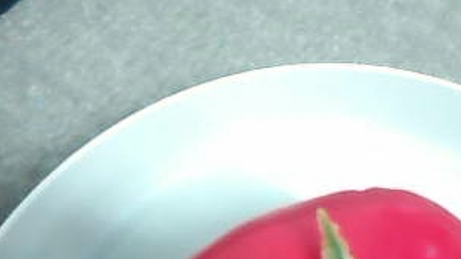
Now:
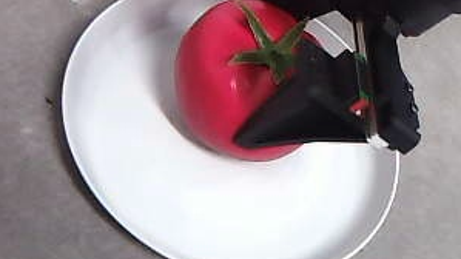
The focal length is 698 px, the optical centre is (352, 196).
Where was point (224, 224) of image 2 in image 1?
out of view
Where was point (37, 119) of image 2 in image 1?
out of view
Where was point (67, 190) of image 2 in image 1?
out of view
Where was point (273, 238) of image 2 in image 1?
out of view
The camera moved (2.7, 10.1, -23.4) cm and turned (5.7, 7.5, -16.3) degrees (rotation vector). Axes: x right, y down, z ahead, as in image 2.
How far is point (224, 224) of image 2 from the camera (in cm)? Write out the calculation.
Match in image 1: out of view, so can't triangulate
Depth ≈ 36.6 cm
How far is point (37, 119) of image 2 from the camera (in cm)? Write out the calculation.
Match in image 1: out of view, so can't triangulate
Depth ≈ 35.0 cm
